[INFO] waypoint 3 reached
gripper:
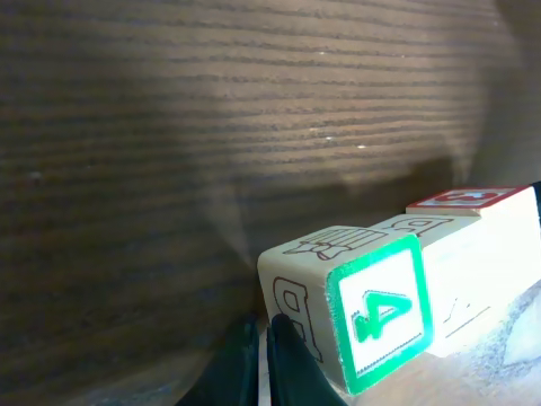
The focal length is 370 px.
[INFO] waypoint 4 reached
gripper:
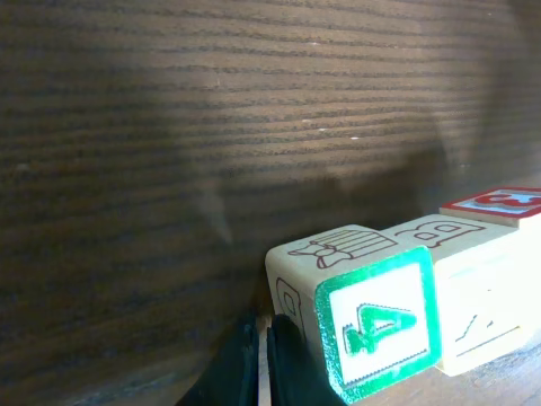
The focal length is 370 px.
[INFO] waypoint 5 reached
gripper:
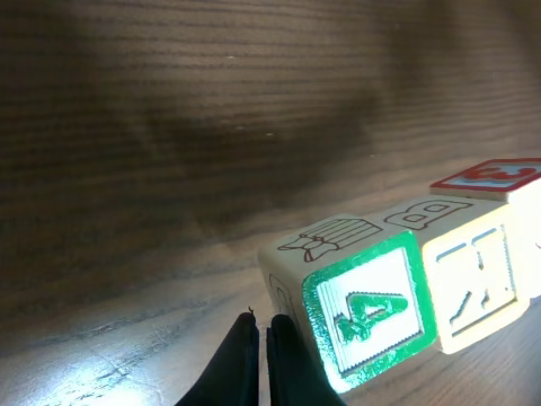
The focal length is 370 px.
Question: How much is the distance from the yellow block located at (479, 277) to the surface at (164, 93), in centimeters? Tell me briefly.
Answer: Around 10.7 cm.

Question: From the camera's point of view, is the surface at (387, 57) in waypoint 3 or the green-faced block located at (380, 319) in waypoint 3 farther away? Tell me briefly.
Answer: I think the surface at (387, 57) in waypoint 3.

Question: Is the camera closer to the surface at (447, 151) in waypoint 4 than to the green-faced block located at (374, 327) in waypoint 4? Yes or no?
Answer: no

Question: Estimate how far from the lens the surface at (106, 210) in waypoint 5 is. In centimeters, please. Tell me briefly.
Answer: It's roughly 11.1 cm from the lens.

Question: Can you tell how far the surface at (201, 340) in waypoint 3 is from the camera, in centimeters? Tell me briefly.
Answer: I'd say 9.1 cm.

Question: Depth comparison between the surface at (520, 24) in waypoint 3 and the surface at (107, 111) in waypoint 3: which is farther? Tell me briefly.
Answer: The surface at (520, 24) in waypoint 3 sits farther back.

